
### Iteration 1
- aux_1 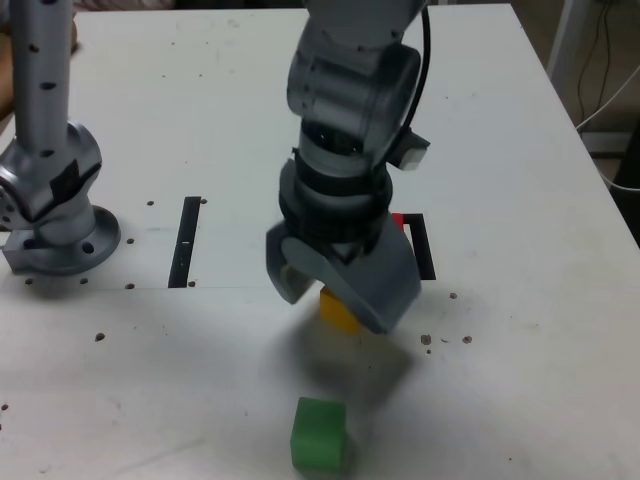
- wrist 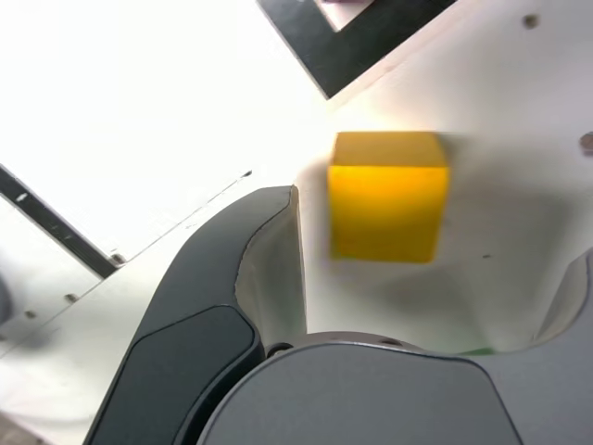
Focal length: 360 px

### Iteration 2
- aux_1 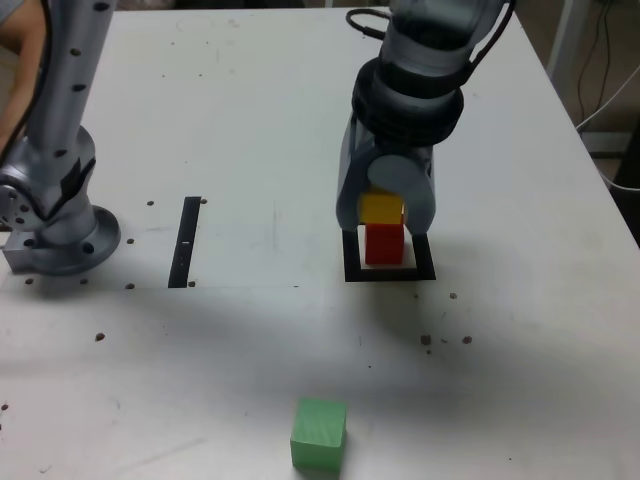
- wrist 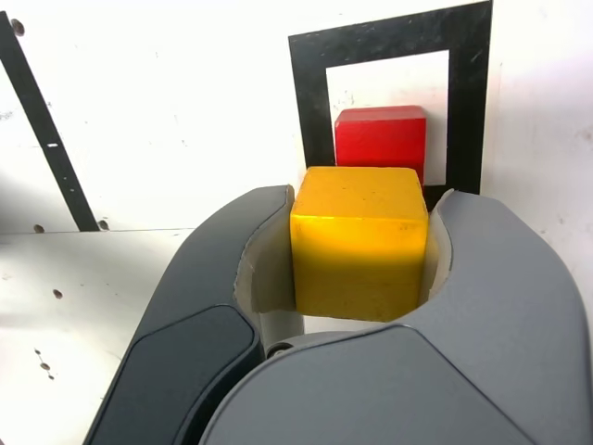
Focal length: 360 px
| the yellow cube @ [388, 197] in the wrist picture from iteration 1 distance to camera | 13 centimetres |
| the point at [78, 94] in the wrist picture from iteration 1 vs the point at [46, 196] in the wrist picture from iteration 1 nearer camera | the point at [78, 94] in the wrist picture from iteration 1 |
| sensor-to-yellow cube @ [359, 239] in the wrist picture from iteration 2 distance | 10 centimetres |
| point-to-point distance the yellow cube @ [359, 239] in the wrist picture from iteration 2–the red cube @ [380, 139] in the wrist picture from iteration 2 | 7 centimetres |
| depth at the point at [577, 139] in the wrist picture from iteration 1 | 14 centimetres |
